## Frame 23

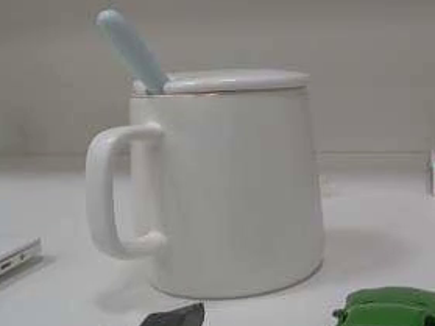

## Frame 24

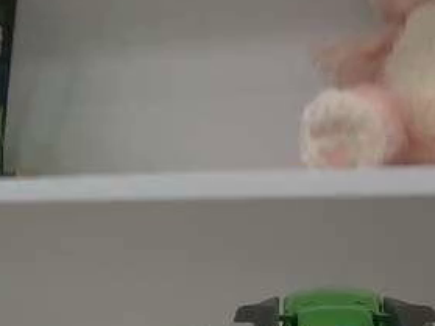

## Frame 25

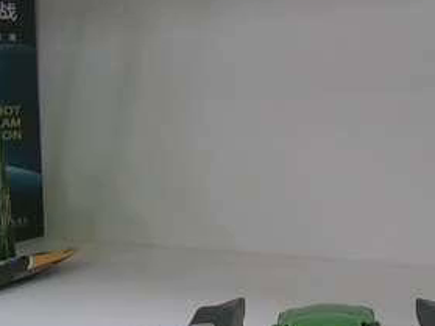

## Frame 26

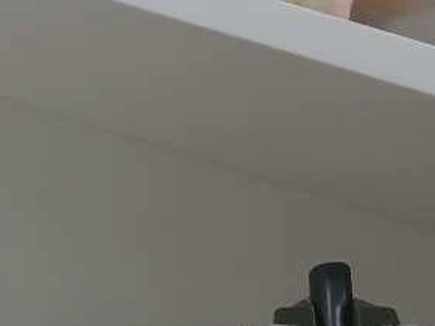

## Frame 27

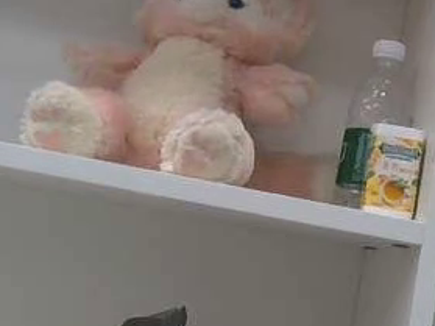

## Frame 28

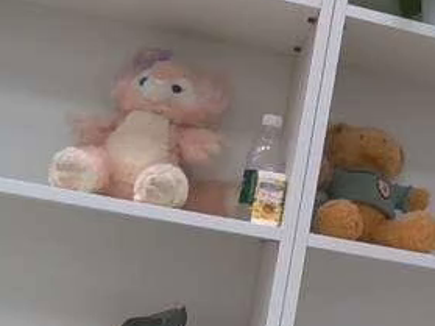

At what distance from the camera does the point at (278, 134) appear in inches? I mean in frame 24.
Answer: 26.4 inches
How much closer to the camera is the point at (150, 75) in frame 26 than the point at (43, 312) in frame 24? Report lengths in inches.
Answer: 19.3 inches
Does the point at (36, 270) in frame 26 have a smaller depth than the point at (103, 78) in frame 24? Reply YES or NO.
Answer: YES
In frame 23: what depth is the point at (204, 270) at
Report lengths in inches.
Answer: 10.9 inches
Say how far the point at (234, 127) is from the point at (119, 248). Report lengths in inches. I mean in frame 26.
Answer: 6.4 inches
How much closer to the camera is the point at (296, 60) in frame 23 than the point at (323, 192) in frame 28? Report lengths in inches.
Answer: 15.2 inches
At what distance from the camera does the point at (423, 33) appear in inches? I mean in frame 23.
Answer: 22.6 inches
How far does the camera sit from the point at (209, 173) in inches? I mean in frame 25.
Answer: 16.2 inches
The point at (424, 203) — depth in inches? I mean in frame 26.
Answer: 13.6 inches
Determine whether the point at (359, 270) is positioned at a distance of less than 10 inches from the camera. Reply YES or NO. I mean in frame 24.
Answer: NO
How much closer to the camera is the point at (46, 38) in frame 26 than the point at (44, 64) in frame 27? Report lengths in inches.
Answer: 17.4 inches
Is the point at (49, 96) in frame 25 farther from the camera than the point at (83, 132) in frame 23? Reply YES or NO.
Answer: NO
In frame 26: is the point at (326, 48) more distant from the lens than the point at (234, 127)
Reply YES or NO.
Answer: NO
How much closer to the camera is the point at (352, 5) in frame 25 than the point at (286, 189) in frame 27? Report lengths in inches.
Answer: 11.7 inches
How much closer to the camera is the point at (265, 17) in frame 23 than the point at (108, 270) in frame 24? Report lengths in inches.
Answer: 4.8 inches
